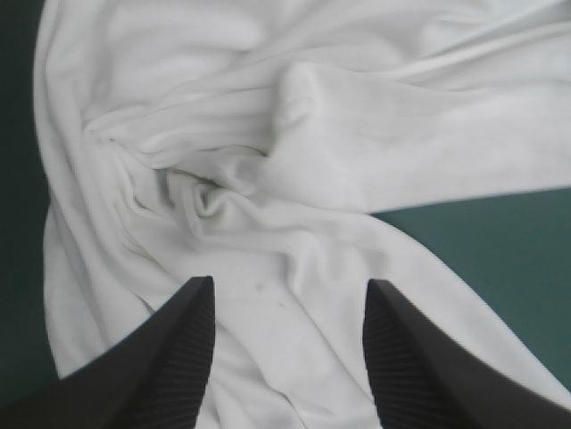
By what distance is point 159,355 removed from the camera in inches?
3.15

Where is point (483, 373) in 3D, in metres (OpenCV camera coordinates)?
(0.034, 0.031, 0.076)

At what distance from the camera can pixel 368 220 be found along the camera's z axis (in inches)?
8.68

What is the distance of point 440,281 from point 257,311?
96mm

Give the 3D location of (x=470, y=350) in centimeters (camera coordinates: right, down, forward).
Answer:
(9.5, 8.0, 22.7)

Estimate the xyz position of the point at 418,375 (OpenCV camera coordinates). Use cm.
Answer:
(2.4, 3.3, 7.9)

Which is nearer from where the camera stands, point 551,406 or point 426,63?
point 551,406

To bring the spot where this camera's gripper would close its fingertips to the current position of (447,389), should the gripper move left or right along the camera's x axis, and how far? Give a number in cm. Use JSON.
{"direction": "right", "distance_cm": 2.4}

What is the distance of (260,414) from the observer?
243mm

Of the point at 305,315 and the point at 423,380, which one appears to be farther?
the point at 305,315

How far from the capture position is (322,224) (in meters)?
0.222

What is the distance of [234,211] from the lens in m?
0.225

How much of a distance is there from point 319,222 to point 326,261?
0.020m

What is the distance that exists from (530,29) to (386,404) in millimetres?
185

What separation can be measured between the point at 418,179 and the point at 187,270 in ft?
0.416

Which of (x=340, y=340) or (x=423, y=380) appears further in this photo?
(x=340, y=340)

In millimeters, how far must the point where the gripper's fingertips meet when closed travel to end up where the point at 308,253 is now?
101

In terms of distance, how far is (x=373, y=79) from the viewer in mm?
209

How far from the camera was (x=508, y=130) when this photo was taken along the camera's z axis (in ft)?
0.694

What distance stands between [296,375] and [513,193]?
144 millimetres

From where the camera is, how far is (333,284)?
0.735 ft

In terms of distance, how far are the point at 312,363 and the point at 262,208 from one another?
8.7cm

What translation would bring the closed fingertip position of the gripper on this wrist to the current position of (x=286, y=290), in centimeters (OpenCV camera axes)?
(0.0, 1.9, 11.0)

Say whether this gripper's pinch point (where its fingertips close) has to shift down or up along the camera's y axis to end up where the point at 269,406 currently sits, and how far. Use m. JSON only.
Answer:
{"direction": "down", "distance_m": 0.083}

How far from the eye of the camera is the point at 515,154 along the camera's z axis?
0.695 ft
